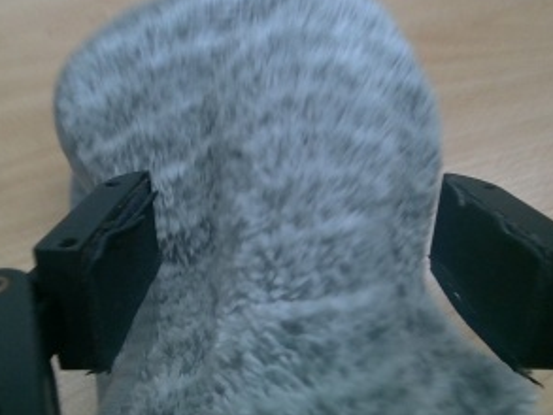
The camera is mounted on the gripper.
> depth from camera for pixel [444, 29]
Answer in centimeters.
Depth: 18.8 centimeters.
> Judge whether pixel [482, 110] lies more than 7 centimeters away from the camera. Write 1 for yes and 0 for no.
1
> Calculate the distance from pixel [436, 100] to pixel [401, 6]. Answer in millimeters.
About 59 millimeters apart.
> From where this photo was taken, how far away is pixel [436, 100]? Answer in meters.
Roughly 0.168 meters from the viewpoint.
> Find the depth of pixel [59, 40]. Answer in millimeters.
I'd estimate 181 millimeters.
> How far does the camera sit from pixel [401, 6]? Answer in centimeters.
That's 19.5 centimeters.
